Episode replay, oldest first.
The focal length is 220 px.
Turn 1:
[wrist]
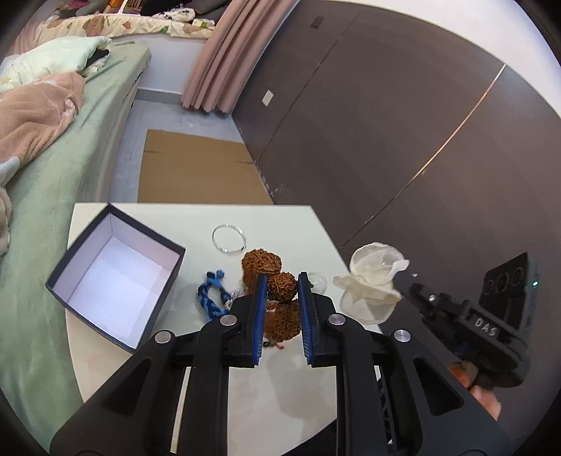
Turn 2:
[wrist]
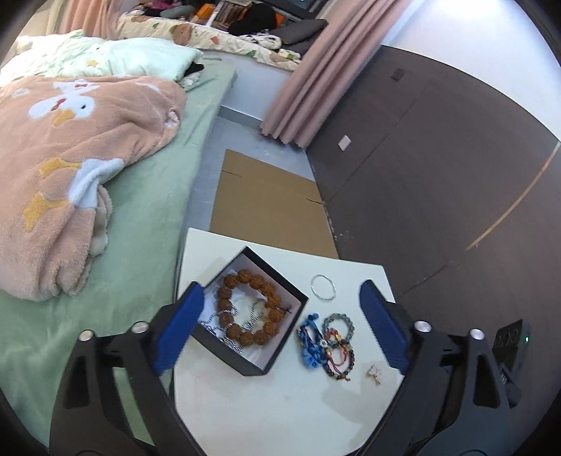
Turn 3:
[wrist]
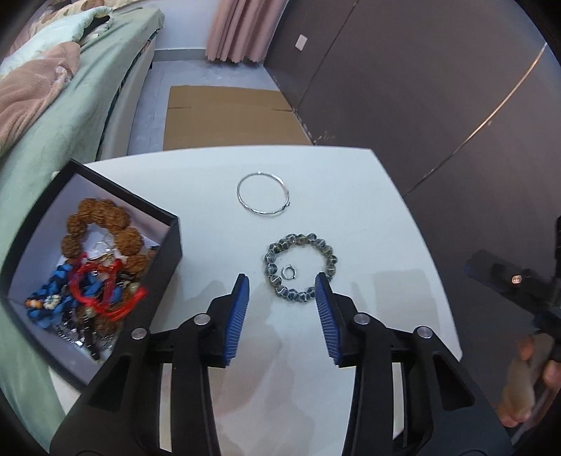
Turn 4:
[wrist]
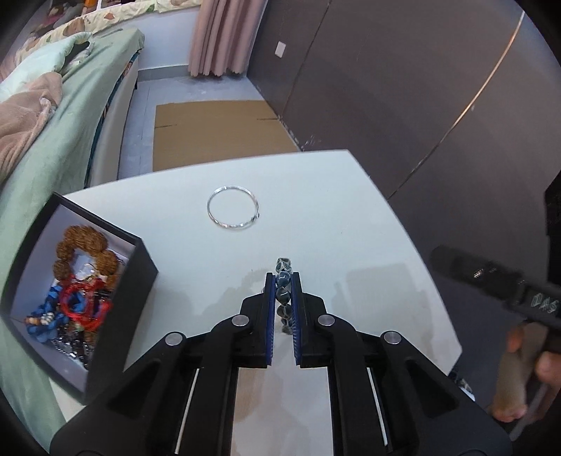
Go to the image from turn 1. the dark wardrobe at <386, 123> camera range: 0.655 metres
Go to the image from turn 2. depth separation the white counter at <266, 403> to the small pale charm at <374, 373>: 0.089 metres
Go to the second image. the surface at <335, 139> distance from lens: 1.449 metres
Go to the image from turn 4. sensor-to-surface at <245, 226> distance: 0.207 metres
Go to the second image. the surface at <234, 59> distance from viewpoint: 1.185 metres
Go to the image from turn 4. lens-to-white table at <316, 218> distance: 0.237 metres
